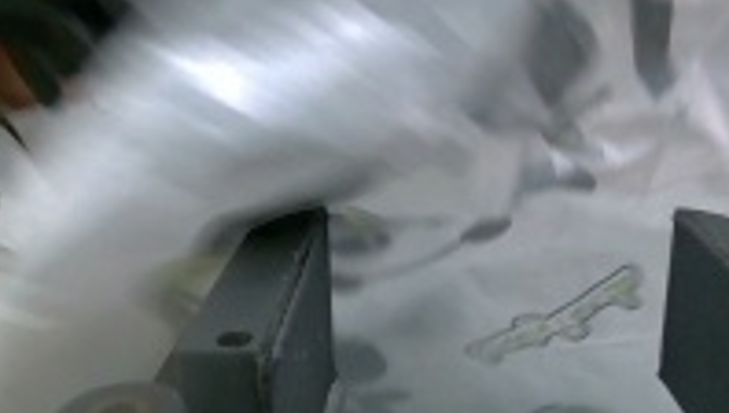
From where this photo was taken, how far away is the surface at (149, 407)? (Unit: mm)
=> about 65mm
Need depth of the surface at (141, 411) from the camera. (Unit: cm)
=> about 6.5cm
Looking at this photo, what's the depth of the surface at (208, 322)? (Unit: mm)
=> about 76mm
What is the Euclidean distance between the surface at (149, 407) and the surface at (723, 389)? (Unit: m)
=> about 0.069m
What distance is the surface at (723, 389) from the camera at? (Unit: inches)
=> about 3.8in
